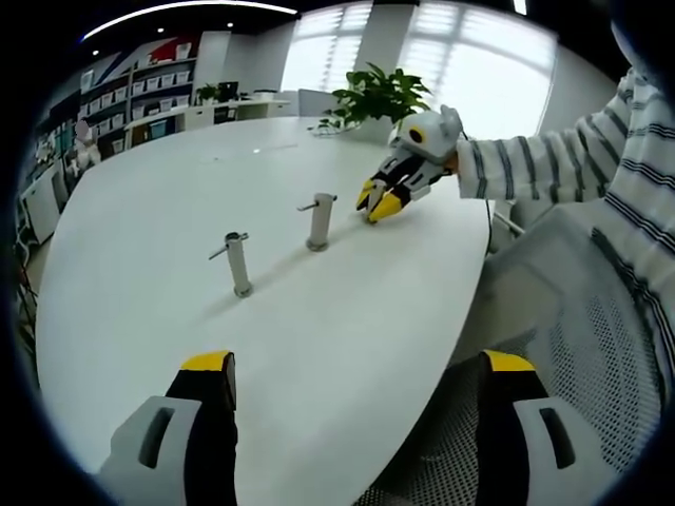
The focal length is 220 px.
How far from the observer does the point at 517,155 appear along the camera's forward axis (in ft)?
0.873

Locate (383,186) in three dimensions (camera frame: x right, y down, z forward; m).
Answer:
(0.042, -0.098, 0.294)

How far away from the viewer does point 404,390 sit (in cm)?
15.5

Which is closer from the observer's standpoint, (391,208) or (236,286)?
(236,286)

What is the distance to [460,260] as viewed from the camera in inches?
12.25

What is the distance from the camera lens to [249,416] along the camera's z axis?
11.4cm

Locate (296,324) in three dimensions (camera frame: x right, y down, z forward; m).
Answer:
(-0.048, 0.057, 0.182)

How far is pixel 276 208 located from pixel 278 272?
0.430 ft

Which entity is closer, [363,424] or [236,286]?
[363,424]

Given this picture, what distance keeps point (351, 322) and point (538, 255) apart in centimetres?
27.8

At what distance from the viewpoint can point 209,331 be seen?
153mm

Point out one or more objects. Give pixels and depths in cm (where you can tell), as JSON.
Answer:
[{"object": "mesh chair seat", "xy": [444, 442]}, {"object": "potted plant", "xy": [380, 94], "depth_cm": 72.6}, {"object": "striped sleeve", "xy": [548, 159]}]

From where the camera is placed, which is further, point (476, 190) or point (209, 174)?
point (209, 174)

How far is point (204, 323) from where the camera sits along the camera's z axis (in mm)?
157

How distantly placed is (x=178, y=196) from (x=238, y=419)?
35.2 centimetres

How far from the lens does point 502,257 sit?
0.306m

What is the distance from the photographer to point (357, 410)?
137mm

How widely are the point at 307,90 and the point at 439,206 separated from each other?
1.307 m
